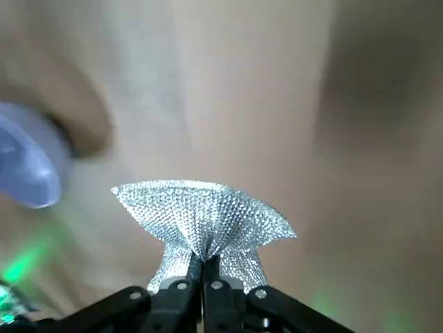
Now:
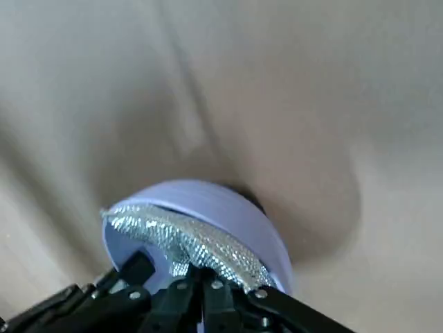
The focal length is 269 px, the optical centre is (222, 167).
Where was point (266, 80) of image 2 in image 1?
[48, 49]
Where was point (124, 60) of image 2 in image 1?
out of view
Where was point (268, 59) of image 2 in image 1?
[45, 38]
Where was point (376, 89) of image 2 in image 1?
[93, 61]
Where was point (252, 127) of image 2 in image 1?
[48, 74]
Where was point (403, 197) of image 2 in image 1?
[122, 117]
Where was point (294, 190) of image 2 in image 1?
[78, 113]
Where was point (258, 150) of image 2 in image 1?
[55, 88]
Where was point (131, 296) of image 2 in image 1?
on the gripper
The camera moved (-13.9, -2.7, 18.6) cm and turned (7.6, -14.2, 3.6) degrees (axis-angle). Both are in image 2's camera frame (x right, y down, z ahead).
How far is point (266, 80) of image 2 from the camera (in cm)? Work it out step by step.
In image 1: (48, 49)
Lens distortion: small
Without the rotation = (48, 49) rotated by (-7.6, 14.2, -3.6) degrees = (131, 108)
Shift in x = 131 − 266 = -135 px
Pixels from centre = 131 − 222 = -91 px
Depth = (focal length × move right − pixels from centre × move ahead) ÷ shift = (269 × (-13.9) − (-91) × 18.6) ÷ (-135) = (-3739.1 − (-1692.6)) ÷ (-135) = -2046.5 ÷ (-135) = 15.2 cm
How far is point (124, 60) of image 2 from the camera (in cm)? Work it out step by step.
In image 1: out of view, so can't triangulate
Estimated depth ≈ 17.9 cm
